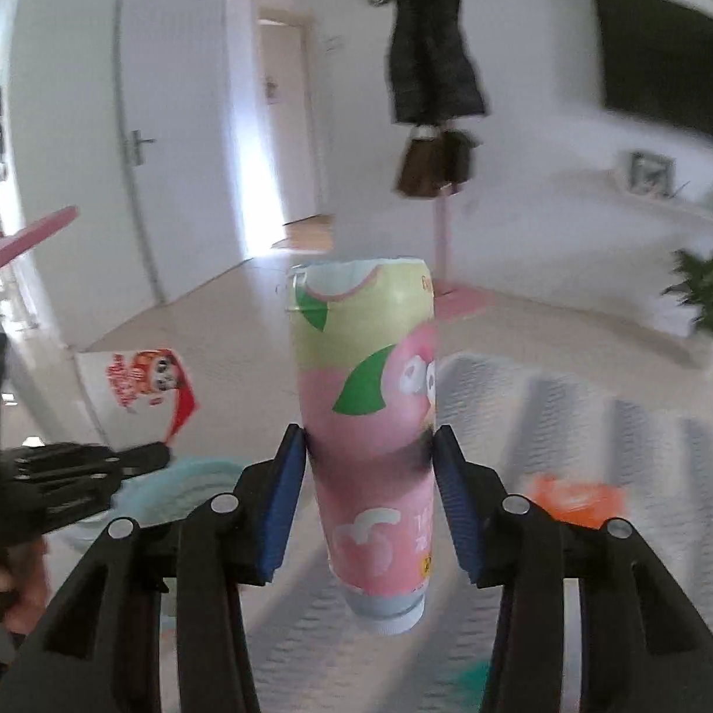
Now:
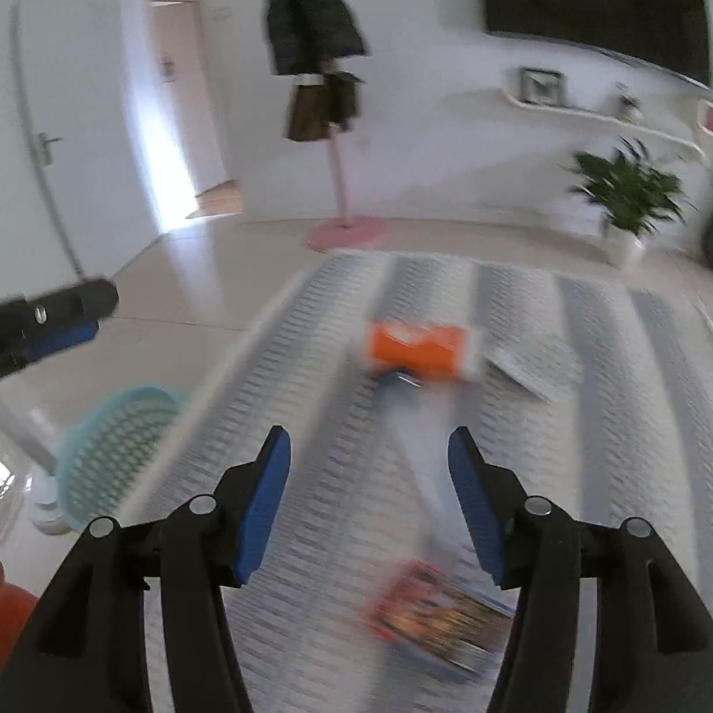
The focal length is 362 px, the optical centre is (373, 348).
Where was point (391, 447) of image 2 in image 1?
hidden
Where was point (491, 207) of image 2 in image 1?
[586, 294]
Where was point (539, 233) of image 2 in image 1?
[628, 327]
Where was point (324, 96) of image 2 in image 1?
[440, 153]
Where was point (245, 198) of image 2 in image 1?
[337, 240]
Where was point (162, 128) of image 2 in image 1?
[259, 151]
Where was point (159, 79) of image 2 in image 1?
[260, 99]
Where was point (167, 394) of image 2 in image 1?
hidden
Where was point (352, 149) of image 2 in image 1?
[459, 211]
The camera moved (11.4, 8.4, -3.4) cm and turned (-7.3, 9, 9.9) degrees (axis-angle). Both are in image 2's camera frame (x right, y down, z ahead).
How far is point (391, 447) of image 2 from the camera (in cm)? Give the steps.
Same point in image 1: hidden, so can't triangulate
Depth by eye: about 30.9 cm
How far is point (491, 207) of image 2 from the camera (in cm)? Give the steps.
Same point in image 1: (586, 294)
Lens distortion: too large to triangulate
Depth by eye: about 152.8 cm
